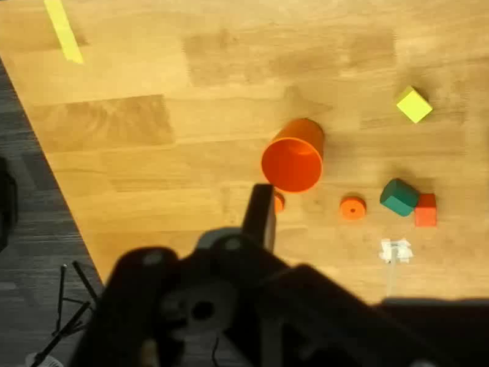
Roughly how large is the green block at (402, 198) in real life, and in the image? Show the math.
Physical size: about 4.8 cm
Edge pixels: (384, 187), (415, 206)
Size in the image = sqrt((415 - 384)^2 + (206 - 187)^2) = 36 px
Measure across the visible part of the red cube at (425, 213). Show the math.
Physical size: about 4.4 cm
Edge pixels: (425, 194), (425, 226)
Size in the image = 226 - 194 = 32 px
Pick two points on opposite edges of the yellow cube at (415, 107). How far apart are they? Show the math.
Physical size: about 4.0 cm
Edge pixels: (401, 93), (424, 116)
Size in the image = sqrt((424 - 401)^2 + (116 - 93)^2) = 33 px
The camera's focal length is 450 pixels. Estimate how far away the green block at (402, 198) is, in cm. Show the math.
Distance from the camera = focal length * physical size / size in the image = 450 * 4.8 / 36 = 60.0 cm
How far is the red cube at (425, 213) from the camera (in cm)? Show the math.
Distance from the camera = focal length * physical size / size in the image = 450 * 4.4 / 32 = 61.9 cm
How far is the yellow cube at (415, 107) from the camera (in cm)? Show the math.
Distance from the camera = focal length * physical size / size in the image = 450 * 4.0 / 33 = 54.5 cm
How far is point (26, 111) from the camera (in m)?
0.672
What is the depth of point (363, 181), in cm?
63.0
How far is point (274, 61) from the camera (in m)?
0.571
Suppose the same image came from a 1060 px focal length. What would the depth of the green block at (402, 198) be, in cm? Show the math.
Distance from the camera = focal length * physical size / size in the image = 1060 * 4.8 / 36 = 141.3 cm
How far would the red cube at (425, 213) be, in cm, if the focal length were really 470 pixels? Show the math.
Distance from the camera = focal length * physical size / size in the image = 470 * 4.4 / 32 = 64.6 cm
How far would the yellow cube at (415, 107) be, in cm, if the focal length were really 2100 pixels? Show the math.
Distance from the camera = focal length * physical size / size in the image = 2100 * 4.0 / 33 = 254.5 cm
